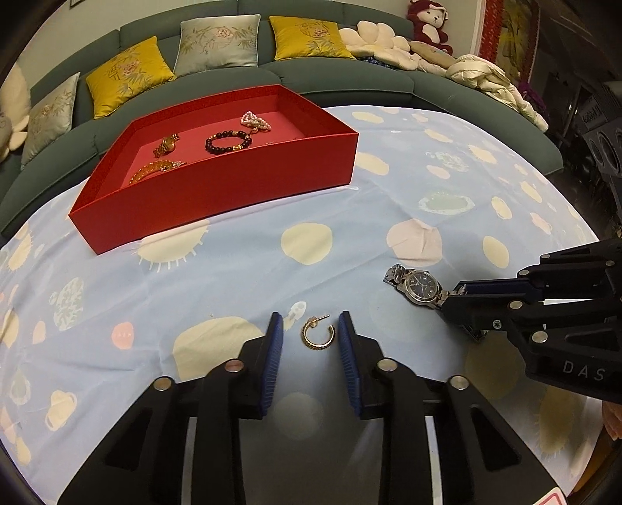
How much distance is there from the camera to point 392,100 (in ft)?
2.928

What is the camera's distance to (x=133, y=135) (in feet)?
0.809

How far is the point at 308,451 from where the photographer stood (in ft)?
0.281

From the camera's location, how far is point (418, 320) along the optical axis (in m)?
0.129

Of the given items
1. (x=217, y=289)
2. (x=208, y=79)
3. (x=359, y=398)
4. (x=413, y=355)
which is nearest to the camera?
(x=359, y=398)

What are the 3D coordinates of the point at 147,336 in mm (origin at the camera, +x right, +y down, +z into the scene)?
(-98, 45, 114)

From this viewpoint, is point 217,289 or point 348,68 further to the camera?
point 348,68

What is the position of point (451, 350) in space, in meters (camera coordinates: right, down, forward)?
(0.081, 0.052, 0.117)

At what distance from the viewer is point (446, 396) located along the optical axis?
0.198 ft

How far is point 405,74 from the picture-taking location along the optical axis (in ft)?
3.051

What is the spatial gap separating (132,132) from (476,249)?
443 mm

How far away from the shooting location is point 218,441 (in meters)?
0.045

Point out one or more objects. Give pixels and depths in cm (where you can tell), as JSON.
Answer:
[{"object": "blanket", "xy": [486, 77]}, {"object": "gold hoop earring", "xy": [318, 337]}, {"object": "red tray", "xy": [217, 182], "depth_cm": 15.5}, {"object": "green sofa", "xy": [350, 77], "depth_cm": 77.6}]

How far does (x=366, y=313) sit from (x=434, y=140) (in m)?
0.320

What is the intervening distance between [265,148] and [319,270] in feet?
0.296

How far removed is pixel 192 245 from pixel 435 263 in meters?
0.172

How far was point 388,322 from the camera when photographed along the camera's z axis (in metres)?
0.129

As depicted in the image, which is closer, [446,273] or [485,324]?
[485,324]
